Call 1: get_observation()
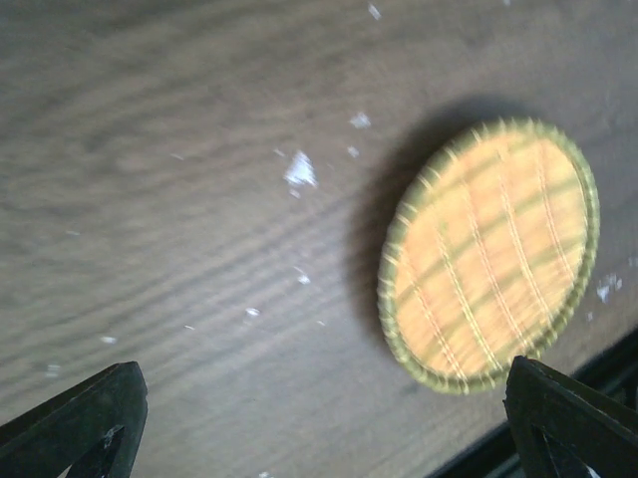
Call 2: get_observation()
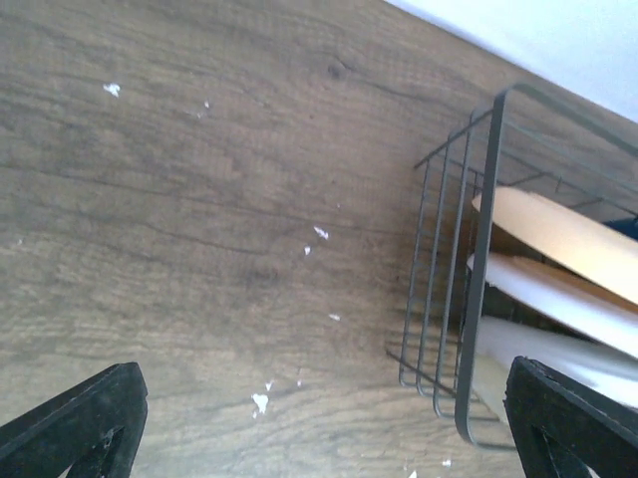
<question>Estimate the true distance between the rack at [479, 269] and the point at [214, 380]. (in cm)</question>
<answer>19.8 cm</answer>
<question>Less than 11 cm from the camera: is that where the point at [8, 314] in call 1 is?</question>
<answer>no</answer>
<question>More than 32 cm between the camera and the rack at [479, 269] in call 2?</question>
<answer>no</answer>
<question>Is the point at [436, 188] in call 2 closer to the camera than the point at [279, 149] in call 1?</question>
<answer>no</answer>
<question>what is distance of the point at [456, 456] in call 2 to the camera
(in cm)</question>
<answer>36.7 cm</answer>
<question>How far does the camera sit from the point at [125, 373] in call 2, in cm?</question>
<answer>8.7 cm</answer>
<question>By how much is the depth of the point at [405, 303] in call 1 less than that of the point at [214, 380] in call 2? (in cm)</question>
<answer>5.5 cm</answer>
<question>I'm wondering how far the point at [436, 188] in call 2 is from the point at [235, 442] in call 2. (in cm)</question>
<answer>28.3 cm</answer>
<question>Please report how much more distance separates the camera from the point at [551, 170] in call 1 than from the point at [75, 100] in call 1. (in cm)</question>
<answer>9.3 cm</answer>
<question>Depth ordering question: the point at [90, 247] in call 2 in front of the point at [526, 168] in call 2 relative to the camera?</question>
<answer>yes</answer>
